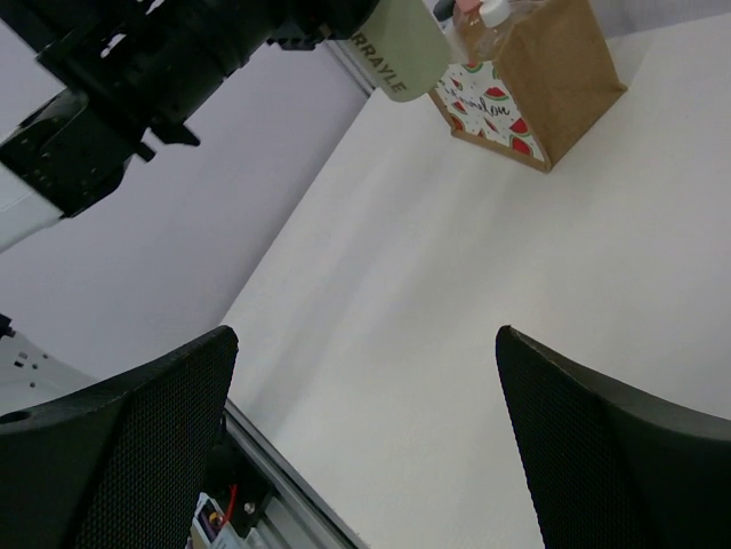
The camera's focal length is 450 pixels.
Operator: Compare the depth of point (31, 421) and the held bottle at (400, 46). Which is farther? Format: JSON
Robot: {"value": "held bottle at (400, 46)"}
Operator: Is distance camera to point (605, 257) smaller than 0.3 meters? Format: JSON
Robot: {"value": false}
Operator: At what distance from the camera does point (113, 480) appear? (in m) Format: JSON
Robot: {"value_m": 0.079}
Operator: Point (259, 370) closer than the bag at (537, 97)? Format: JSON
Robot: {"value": false}
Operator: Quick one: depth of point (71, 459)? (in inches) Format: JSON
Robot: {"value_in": 2.7}
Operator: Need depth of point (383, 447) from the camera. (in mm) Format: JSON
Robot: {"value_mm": 489}
